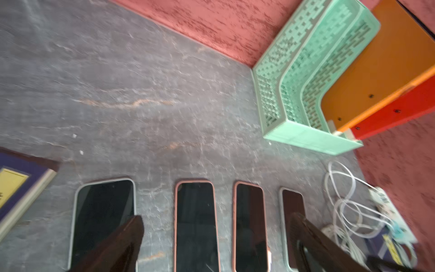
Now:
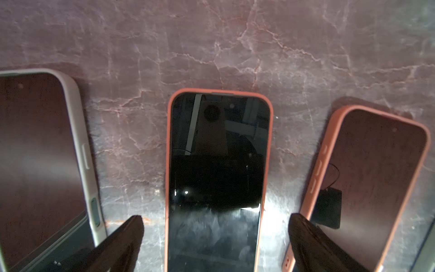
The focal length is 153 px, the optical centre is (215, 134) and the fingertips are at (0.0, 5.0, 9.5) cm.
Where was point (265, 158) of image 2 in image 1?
[214, 208]
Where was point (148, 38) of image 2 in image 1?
[165, 164]
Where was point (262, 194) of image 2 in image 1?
[215, 224]
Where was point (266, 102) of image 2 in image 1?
[211, 184]
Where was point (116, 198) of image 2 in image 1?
[145, 242]
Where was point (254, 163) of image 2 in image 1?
[210, 210]
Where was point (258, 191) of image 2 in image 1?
[214, 224]
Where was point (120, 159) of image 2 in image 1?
[149, 218]
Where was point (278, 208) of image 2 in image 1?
[223, 232]
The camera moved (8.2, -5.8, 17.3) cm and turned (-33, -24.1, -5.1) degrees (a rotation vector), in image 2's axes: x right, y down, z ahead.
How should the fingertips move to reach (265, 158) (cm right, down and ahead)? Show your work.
In image 1: (214, 208)
Lens distortion: small, but non-square pixels can throw off triangulation
Depth by eye: about 11.6 cm
Right of the camera: about 3.7 cm
Down from the camera: about 1.7 cm
Offset = (right, down, depth) - fingertips = (3.7, 1.7, 11.6) - (0.0, 5.0, 9.5) = (3.7, -3.3, 2.1) cm
Would the fingertips close on that exact spot? no
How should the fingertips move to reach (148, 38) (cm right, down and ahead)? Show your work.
In image 1: (165, 164)
Lens distortion: small
With the camera's turn undone = (165, 164) rotated by (33, 24.1, 5.1) degrees = (234, 70)
Parallax in x = 234 - 148 = 86 px
Pixels from centre = 234 - 215 = 19 px
Depth = (focal length * move right - pixels from centre * move ahead) / parallax = (153 * 8.2 - 19 * 17.3) / 86 = (1254.6 - 328.7) / 86 = 925.9 / 86 = 10.8 cm
Right of the camera: about -4.7 cm
Down from the camera: about -6.4 cm
Offset = (right, down, depth) - fingertips = (-4.7, -6.4, 10.8) - (0.0, 5.0, 9.5) = (-4.7, -11.4, 1.3) cm
Would the fingertips close on that exact spot? no
